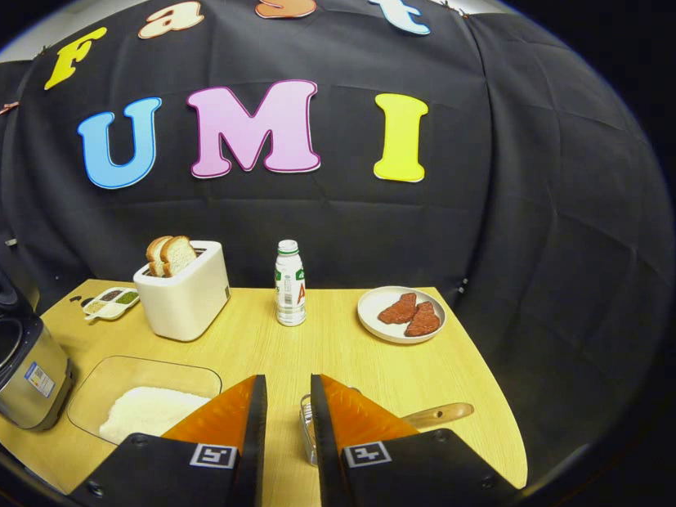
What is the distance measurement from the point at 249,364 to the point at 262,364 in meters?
0.025

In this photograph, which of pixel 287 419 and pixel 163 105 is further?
pixel 163 105

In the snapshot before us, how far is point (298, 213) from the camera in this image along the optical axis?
727 mm

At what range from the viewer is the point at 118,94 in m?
0.440

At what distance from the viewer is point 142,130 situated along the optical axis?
1.705ft

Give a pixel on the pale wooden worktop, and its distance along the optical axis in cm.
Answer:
[334, 352], 46.8 cm

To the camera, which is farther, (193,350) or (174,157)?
(174,157)

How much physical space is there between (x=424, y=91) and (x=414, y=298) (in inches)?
27.72

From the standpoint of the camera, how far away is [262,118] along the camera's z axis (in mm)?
609

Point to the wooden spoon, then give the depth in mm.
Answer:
(436, 412), 169 mm

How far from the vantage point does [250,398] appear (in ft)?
0.345

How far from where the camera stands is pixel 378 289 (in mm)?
647

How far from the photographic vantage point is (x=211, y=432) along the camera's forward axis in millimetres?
71

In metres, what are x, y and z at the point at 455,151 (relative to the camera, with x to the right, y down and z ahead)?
(0.401, -0.370, 0.734)

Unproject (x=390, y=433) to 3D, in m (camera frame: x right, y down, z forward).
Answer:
(0.025, 0.078, 0.077)

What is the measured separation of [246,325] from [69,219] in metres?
0.739

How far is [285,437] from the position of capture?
271 millimetres

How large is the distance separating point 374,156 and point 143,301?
71.4cm

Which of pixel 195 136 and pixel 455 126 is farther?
pixel 455 126
